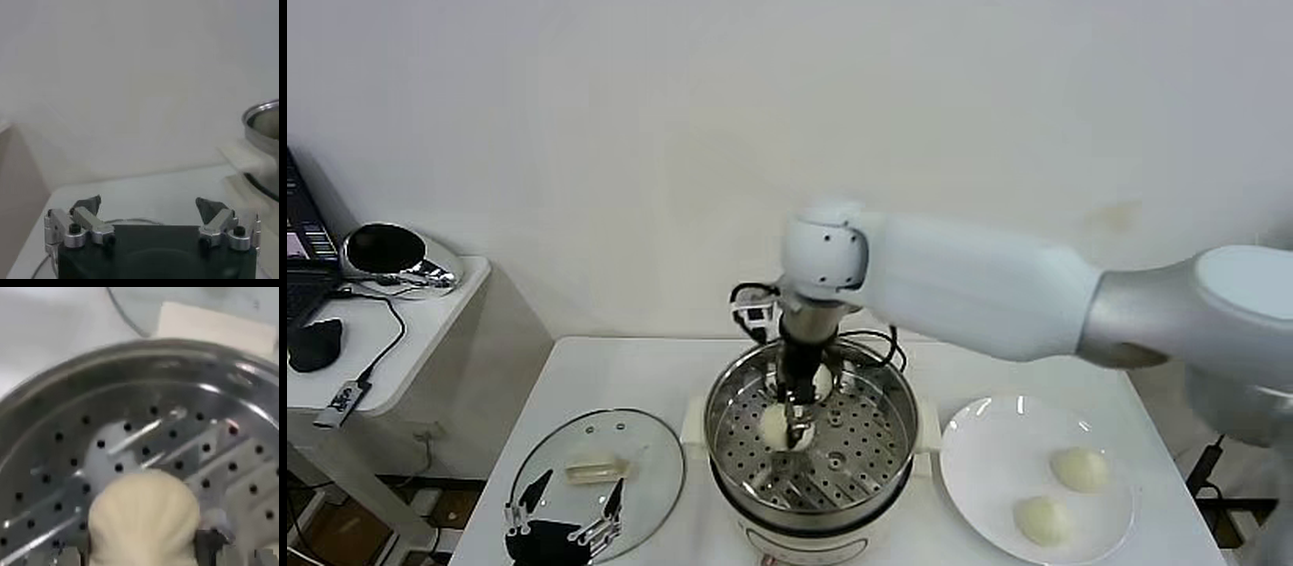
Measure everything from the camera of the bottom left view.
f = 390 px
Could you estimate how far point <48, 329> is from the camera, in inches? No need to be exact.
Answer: 18 inches
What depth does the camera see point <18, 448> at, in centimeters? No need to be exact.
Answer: 29 centimeters
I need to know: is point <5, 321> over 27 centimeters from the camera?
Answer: yes
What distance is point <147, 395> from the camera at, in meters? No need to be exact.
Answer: 0.30 meters
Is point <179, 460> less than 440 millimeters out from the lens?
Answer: yes
